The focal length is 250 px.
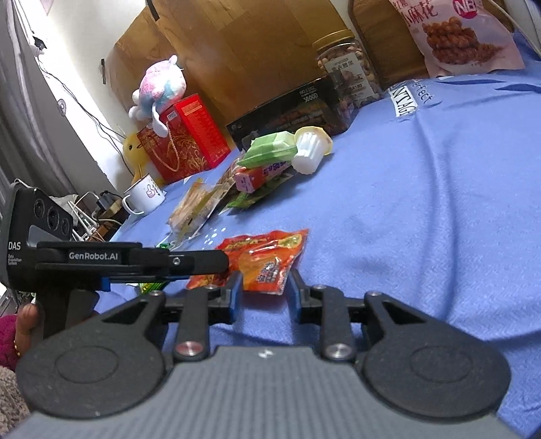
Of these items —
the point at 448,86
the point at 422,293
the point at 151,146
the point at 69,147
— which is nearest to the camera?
the point at 422,293

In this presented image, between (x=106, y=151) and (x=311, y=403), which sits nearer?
(x=311, y=403)

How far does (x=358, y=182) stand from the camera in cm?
20.6

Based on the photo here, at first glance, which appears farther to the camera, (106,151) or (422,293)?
(106,151)

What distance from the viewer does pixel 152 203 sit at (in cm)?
60.5

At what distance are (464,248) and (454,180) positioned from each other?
0.189 feet

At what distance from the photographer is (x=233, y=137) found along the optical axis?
440mm

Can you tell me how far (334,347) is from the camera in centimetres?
5.6

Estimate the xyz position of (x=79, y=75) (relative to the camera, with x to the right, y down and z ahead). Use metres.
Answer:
(-0.777, -0.596, 0.719)

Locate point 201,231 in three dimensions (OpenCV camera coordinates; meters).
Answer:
(-0.080, 0.020, 0.314)

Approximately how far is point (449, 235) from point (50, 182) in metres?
1.602

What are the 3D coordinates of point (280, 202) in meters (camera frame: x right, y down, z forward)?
(0.018, -0.014, 0.259)

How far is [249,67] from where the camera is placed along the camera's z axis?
1.764 ft

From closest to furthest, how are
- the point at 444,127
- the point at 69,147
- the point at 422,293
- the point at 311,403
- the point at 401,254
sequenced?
1. the point at 311,403
2. the point at 422,293
3. the point at 401,254
4. the point at 444,127
5. the point at 69,147

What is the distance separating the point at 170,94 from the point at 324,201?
0.526m

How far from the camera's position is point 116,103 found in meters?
0.761

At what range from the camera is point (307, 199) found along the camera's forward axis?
23.5 cm

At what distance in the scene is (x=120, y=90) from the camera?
2.343ft

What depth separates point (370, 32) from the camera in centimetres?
37.3

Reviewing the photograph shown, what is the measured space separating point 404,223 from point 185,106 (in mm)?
583

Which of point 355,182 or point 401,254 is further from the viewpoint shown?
point 355,182

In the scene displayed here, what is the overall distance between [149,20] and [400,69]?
0.676 m

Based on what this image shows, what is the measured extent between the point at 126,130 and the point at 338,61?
81.2 cm
